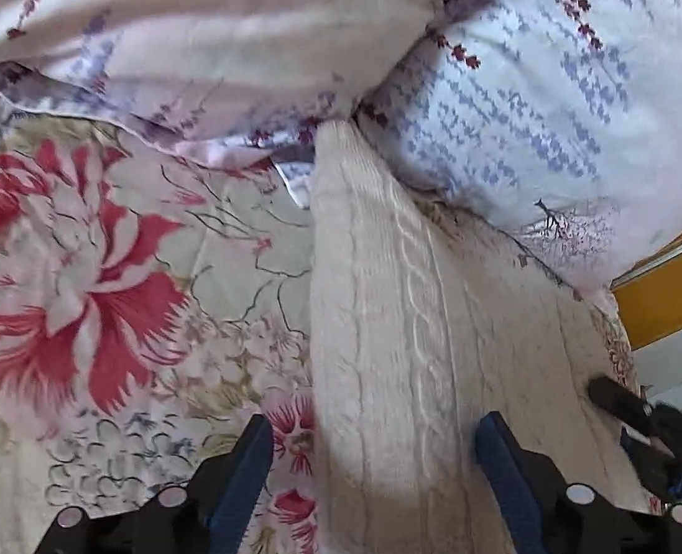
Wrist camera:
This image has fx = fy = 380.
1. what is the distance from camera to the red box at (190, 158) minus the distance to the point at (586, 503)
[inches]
No red box in this image.
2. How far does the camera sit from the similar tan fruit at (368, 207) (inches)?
Similar tan fruit not found.
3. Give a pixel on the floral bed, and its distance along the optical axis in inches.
(68, 293), 4.2 inches
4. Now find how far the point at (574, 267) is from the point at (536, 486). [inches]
~13.5 inches.
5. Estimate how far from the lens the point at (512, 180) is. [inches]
~9.9 inches.
